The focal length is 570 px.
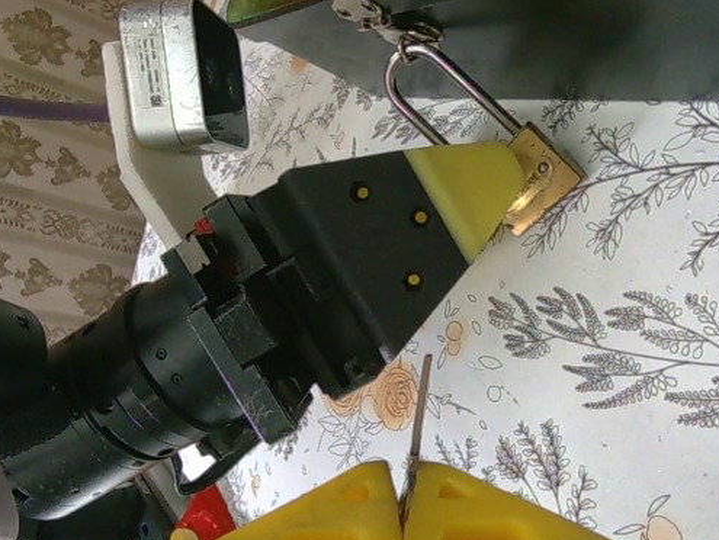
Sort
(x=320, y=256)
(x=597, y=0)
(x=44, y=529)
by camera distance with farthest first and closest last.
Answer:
(x=44, y=529), (x=320, y=256), (x=597, y=0)

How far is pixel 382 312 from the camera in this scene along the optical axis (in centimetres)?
15.4

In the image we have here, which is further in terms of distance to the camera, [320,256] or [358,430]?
[358,430]

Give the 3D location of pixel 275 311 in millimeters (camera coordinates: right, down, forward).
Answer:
(-22, 11, 153)

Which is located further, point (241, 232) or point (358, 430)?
point (358, 430)

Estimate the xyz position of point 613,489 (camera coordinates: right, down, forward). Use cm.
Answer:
(7.1, 6.1, 15.2)

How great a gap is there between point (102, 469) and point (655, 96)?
0.685ft

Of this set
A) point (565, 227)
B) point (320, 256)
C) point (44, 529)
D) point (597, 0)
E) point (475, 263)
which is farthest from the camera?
point (44, 529)

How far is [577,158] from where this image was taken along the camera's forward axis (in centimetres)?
18.9

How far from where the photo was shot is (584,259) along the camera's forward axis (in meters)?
0.177

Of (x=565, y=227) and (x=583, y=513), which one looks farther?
(x=565, y=227)

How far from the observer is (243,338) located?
14.7 centimetres

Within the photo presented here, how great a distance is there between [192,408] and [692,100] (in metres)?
0.175

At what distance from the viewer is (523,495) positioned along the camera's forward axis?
17.6 centimetres

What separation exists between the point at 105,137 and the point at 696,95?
73.9cm

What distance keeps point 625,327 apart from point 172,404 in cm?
13.7

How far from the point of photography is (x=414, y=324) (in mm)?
154

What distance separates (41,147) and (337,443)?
628 mm

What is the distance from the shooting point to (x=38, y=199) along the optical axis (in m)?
0.714

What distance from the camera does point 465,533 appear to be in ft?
0.229

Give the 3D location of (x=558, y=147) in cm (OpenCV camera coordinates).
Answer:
(7.0, -4.3, 19.6)

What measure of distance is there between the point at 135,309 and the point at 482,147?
0.115 metres

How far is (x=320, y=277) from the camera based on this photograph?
0.516ft
